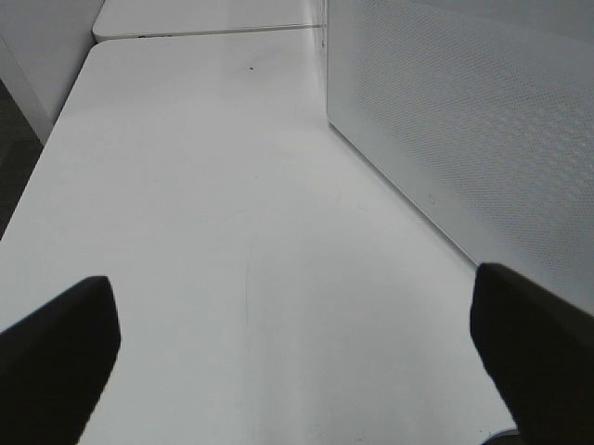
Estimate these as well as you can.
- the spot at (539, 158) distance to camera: 0.298 m.
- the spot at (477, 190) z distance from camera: 0.364 m.
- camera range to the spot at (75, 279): 0.428 m.
